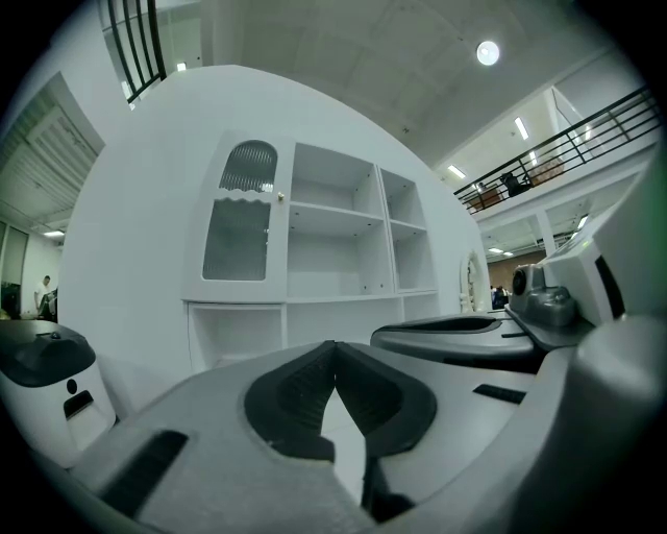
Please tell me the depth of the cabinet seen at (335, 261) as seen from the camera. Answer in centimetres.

about 77.6 centimetres

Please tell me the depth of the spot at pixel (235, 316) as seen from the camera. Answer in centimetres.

about 56.5 centimetres

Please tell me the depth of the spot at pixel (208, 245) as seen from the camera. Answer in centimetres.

about 38.0 centimetres

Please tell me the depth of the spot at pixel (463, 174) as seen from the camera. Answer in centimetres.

about 391.6 centimetres

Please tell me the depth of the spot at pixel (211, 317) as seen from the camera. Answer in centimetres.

about 45.5 centimetres

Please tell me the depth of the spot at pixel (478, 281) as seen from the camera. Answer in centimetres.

about 136.5 centimetres

